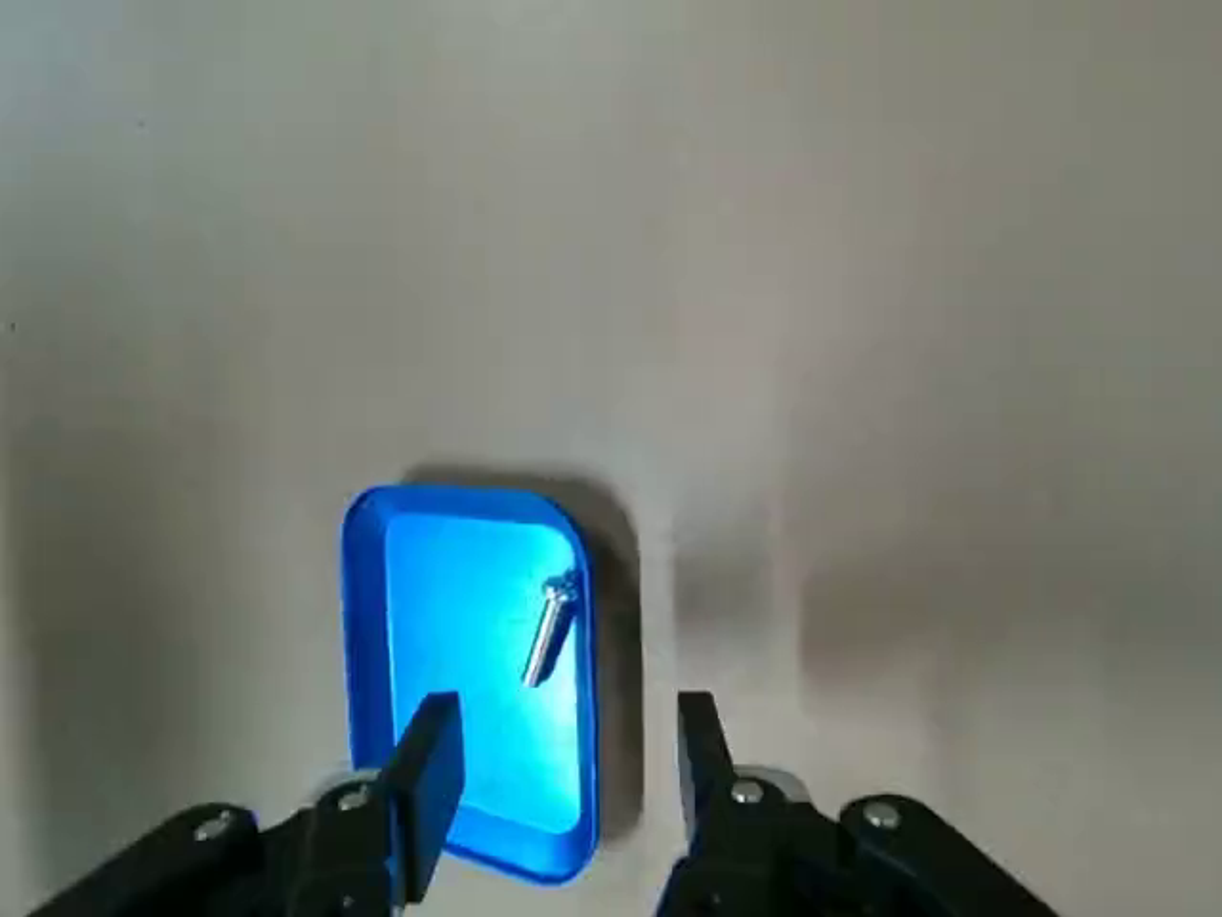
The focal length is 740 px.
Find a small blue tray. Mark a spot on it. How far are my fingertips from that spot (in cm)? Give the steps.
Where the fingertips would meet: pixel (573, 721), depth ≈ 15.6 cm
Small blue tray: pixel (447, 564), depth ≈ 22.1 cm
Forward = object depth - fingertip depth = 22.1 - 15.6 = 6.5 cm
Right of the fingertips ≈ -4.1 cm
Down from the fingertips ≈ -2.4 cm
Distance = sqrt(forward^2 + right^2 + down^2) = sqrt(6.5^2 + (-4.1)^2 + (-2.4)^2) = 8.1 cm
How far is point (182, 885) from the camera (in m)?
0.09
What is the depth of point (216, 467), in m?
0.28
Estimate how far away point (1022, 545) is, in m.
0.15
